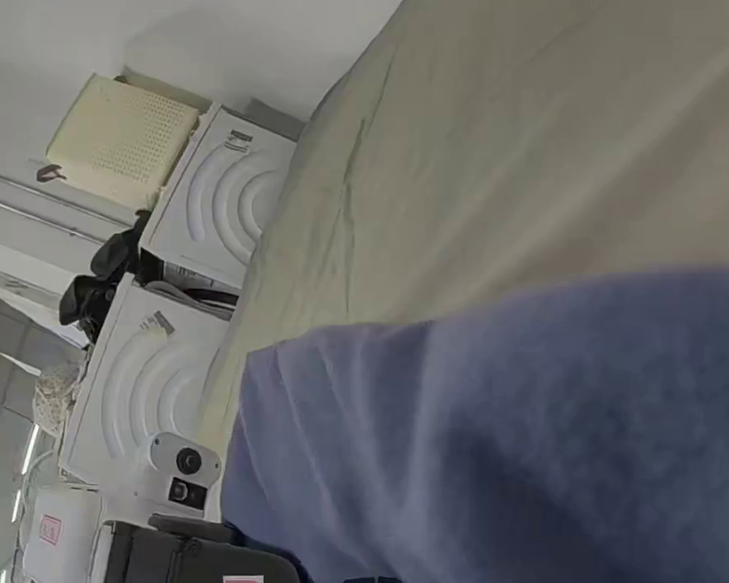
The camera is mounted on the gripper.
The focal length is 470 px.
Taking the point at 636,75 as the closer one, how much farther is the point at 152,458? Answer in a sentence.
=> The gap is 0.09 m.
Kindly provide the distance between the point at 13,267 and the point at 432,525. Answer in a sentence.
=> I'd say 2.69 m.
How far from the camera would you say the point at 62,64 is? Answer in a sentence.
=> I'd estimate 1.54 m.
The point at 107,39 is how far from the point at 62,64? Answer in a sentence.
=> It's about 0.34 m.
